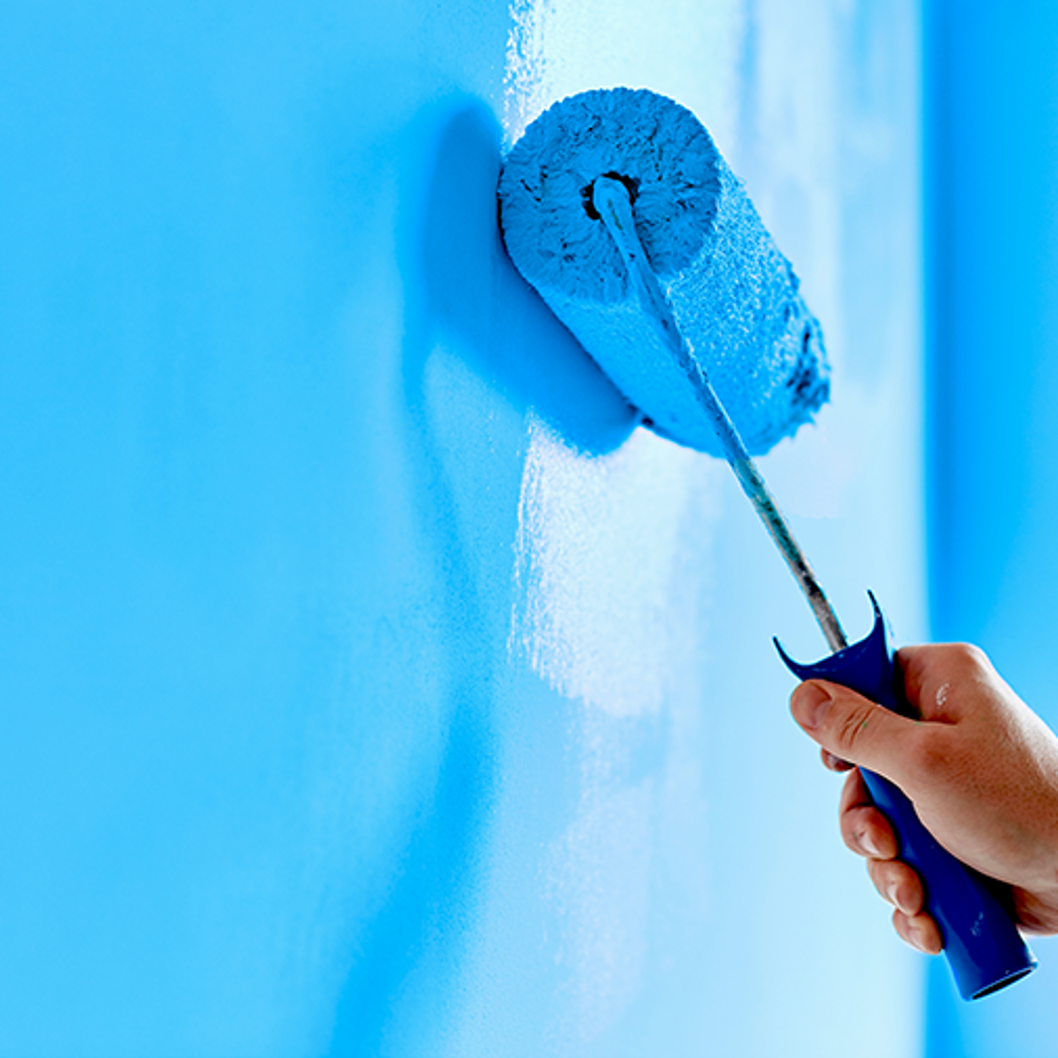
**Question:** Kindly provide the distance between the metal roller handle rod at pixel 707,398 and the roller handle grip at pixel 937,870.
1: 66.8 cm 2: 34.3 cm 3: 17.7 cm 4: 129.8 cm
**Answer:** 3

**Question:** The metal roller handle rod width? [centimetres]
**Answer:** 0.6 cm

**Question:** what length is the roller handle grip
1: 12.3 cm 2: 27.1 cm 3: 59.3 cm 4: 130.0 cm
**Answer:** 1

